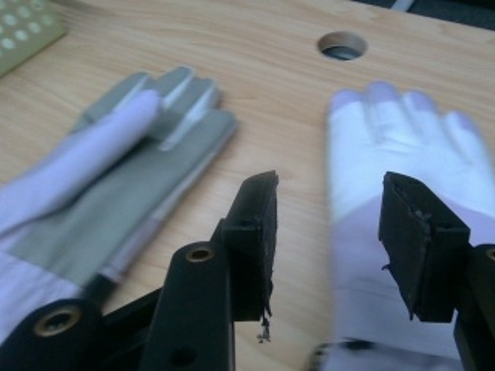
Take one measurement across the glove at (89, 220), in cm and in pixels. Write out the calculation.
True size ≈ 8.4 cm
Endpoints: (38, 163), (129, 265)
Apparent size = √((129 - 38)² + (265 - 163)²) = 137 px
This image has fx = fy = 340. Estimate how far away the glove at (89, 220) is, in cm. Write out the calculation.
Depth = focal length × true size / apparent size = 340 × 8.4 / 137 = 20.8 cm
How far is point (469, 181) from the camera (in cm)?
20.2
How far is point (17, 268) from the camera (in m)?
0.18
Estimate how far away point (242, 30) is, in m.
0.36
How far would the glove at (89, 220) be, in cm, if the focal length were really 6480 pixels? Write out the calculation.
Depth = focal length × true size / apparent size = 6480 × 8.4 / 137 = 397.3 cm
